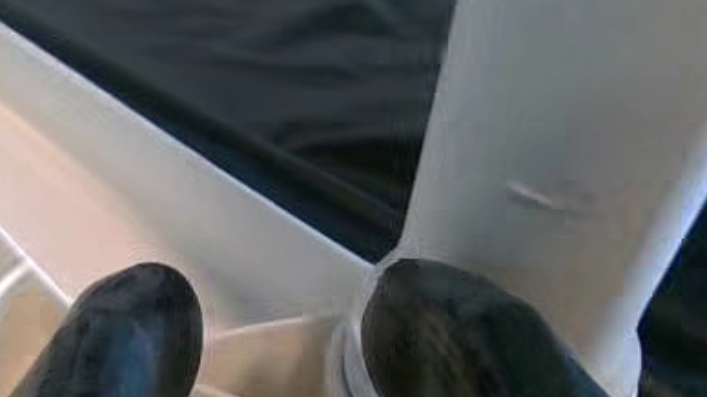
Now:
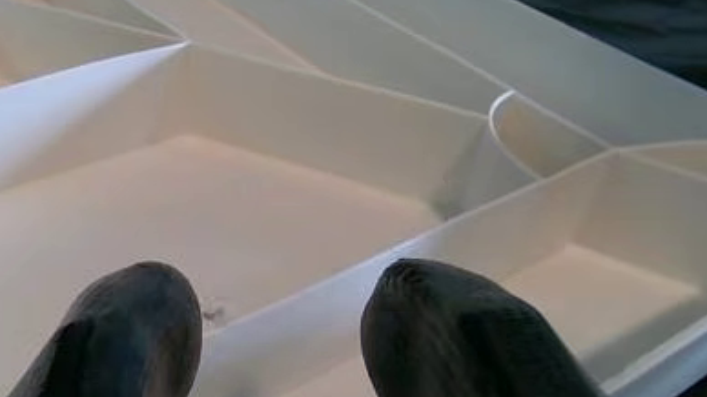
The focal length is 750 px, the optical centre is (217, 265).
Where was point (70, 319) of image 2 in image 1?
on the gripper
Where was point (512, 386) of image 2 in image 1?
on the gripper
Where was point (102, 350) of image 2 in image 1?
on the gripper
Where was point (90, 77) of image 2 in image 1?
out of view
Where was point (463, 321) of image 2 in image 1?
on the gripper
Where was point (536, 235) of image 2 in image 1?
out of view
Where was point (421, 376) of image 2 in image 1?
on the gripper
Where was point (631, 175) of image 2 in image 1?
out of view
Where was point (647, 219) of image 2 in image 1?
out of view
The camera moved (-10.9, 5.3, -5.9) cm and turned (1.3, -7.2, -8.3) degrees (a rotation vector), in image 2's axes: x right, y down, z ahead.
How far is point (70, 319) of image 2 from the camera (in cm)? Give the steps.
In image 1: it moves with the camera, so can't triangulate
Depth by eye ≈ 8.3 cm
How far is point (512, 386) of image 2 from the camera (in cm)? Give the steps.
In image 1: it moves with the camera, so can't triangulate
Depth by eye ≈ 6.7 cm
